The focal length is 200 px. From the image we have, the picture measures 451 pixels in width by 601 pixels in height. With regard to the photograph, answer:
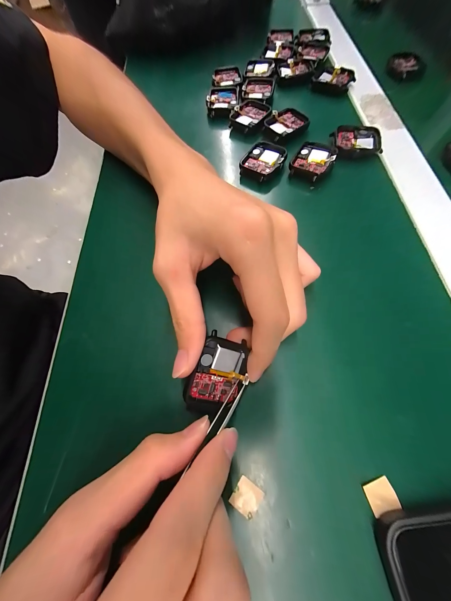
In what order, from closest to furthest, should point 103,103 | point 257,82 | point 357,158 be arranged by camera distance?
point 103,103 < point 357,158 < point 257,82

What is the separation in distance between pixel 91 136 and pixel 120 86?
73 mm

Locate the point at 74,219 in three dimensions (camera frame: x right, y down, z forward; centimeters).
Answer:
(-100.8, -53.9, 136.5)

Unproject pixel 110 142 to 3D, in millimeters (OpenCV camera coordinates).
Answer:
(-115, -158, 204)

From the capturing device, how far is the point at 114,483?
3.57 inches

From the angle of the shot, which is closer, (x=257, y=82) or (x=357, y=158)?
(x=357, y=158)

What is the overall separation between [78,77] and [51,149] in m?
0.08

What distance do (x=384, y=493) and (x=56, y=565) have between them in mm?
154

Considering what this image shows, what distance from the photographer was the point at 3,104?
0.18m

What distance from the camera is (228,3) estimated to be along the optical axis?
0.26 m

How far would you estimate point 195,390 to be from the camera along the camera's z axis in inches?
4.84

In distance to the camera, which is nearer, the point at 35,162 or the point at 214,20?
the point at 35,162

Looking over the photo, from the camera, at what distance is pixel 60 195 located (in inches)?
51.50

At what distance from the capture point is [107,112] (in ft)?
0.58

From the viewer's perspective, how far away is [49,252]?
1117 millimetres

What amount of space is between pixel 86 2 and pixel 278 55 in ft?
2.40

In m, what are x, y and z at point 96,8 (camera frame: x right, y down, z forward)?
(-0.352, -0.794, 0.556)

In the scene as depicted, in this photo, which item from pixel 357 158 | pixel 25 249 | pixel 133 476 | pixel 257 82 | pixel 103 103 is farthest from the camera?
pixel 25 249

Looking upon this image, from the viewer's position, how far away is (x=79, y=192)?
51.34 inches

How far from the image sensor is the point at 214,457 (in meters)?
0.10

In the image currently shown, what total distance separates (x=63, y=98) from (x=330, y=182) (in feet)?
0.96

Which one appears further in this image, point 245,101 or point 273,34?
point 273,34

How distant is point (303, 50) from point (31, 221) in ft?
5.74
